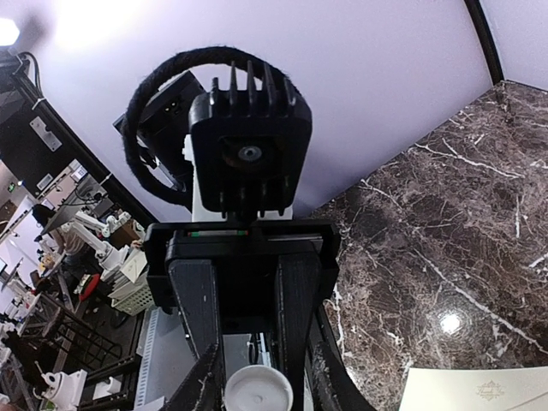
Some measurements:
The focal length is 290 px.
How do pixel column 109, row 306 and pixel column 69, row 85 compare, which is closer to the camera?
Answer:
pixel column 69, row 85
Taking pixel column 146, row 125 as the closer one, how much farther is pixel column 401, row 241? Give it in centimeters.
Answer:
30
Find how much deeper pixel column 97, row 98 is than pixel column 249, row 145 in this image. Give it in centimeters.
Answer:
45
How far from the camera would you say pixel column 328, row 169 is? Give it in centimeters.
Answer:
68
